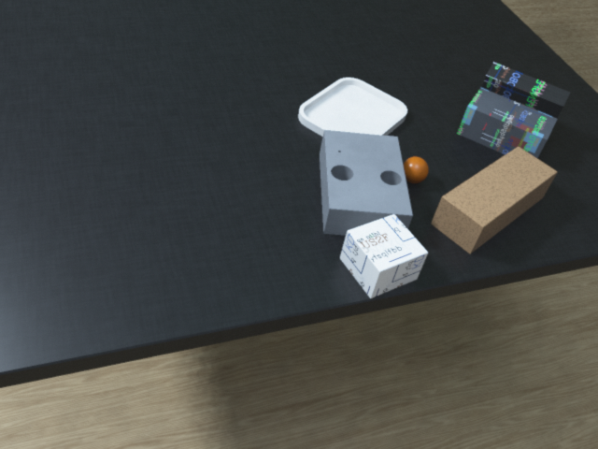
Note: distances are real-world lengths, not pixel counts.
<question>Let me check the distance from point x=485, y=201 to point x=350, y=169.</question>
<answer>7.5in</answer>
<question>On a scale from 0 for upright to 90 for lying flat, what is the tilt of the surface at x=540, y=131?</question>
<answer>89°</answer>
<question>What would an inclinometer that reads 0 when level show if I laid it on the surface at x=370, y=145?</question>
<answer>0°</answer>
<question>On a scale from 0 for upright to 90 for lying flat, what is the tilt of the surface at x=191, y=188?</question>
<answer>90°</answer>
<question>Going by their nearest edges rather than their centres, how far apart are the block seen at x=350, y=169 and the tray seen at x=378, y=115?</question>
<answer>0.5in</answer>
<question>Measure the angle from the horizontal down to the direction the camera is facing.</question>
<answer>46°</answer>
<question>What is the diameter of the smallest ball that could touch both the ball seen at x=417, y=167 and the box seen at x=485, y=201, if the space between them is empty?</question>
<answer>2.3in</answer>
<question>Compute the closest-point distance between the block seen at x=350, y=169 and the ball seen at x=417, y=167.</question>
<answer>0.4in</answer>
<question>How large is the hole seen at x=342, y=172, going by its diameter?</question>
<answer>1.3in</answer>
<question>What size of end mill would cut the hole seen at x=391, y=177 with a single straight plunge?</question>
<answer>1.2in</answer>
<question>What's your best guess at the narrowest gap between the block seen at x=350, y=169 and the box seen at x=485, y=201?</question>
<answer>1.7in</answer>
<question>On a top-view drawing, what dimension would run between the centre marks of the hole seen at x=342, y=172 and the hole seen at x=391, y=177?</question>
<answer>2.7in</answer>
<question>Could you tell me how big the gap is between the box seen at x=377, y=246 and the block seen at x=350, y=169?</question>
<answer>0.2in</answer>
